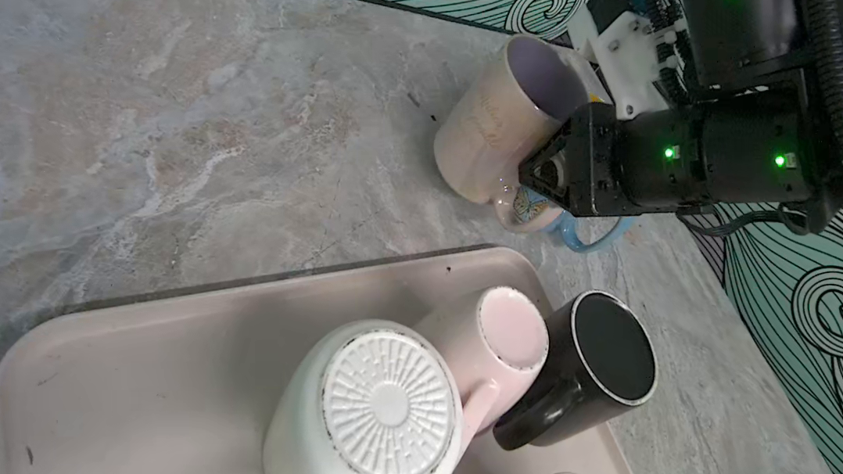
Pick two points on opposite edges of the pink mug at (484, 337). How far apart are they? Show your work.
True size ≈ 6.7 cm
Endpoints: (467, 294), (511, 405)
Size in pixels = √((511 - 467)² + (405 - 294)²) = 119 px
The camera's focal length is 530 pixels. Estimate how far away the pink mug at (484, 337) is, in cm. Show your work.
Depth = focal length × true size / size in pixels = 530 × 6.7 / 119 = 29.8 cm
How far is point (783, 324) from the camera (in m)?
0.725
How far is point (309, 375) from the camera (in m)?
0.251
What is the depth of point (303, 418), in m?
0.241
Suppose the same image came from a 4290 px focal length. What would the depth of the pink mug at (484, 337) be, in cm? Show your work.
Depth = focal length × true size / size in pixels = 4290 × 6.7 / 119 = 241.5 cm
